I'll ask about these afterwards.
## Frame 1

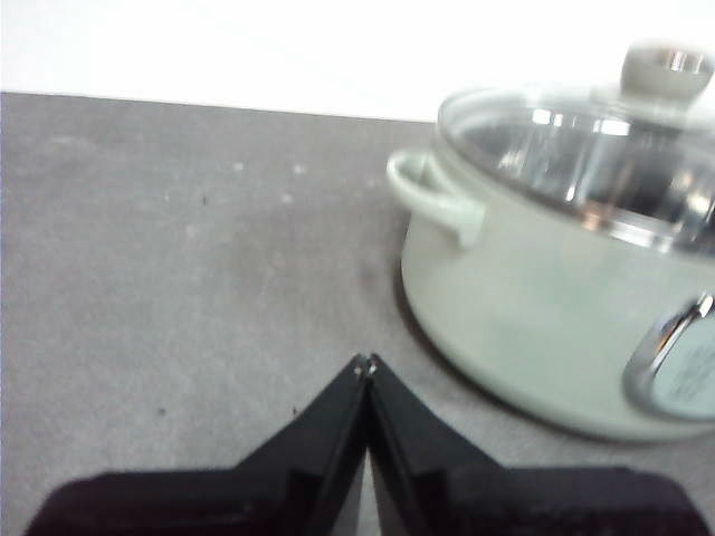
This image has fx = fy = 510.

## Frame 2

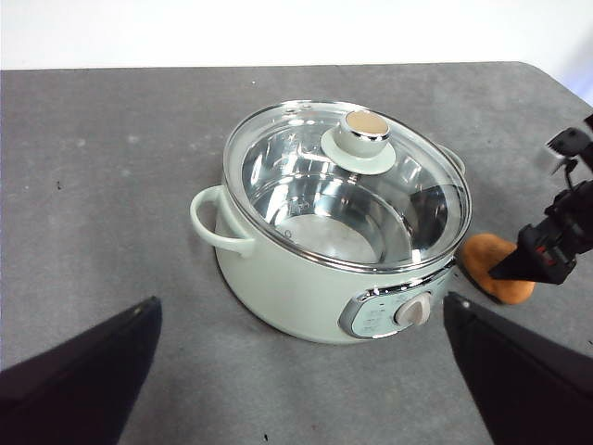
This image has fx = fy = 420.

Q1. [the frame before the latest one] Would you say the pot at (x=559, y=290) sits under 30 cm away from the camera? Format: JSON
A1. {"value": true}

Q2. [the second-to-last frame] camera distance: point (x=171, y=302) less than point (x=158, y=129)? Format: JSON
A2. {"value": true}

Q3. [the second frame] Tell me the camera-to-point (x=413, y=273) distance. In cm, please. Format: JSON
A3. {"value_cm": 33.9}

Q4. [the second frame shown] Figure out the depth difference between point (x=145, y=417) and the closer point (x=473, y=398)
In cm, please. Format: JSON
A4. {"value_cm": 23.7}

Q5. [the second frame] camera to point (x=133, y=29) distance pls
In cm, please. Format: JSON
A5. {"value_cm": 67.8}

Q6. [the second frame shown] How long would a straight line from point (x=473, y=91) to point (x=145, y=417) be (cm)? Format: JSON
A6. {"value_cm": 84.4}

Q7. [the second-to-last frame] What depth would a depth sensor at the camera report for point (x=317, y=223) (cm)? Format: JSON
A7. {"value_cm": 46.8}

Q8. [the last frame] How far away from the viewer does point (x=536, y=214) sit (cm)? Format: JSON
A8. {"value_cm": 63.7}

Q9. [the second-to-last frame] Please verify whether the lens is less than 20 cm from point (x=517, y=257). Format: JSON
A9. {"value": false}

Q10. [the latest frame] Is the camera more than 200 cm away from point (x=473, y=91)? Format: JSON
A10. {"value": false}

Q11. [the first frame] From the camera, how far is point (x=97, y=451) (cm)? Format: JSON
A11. {"value_cm": 25.4}

